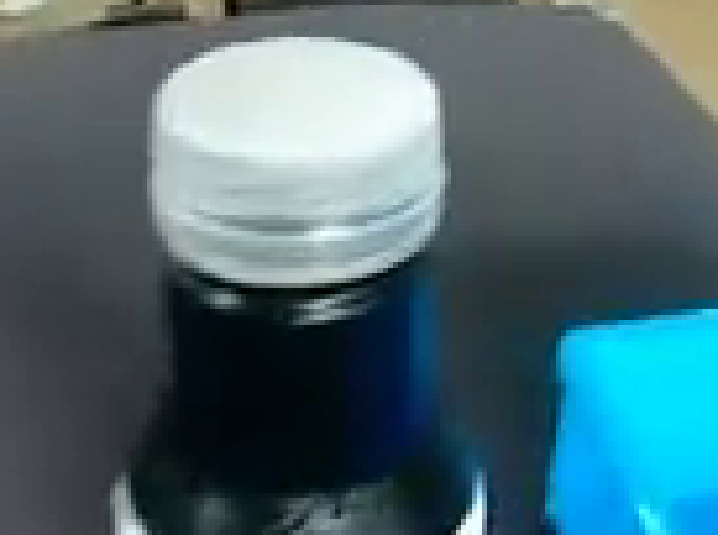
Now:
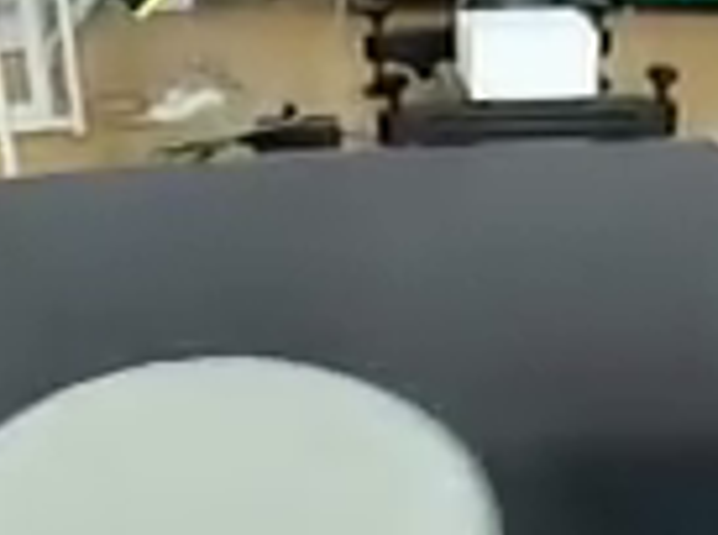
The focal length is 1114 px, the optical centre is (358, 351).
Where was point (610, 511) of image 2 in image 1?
[473, 293]
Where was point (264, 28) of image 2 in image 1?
out of view
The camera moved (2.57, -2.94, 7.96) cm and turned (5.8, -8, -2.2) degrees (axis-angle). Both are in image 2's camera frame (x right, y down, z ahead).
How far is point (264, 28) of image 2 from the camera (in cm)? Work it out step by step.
In image 1: out of view, so can't triangulate
Estimated depth ≈ 347.2 cm
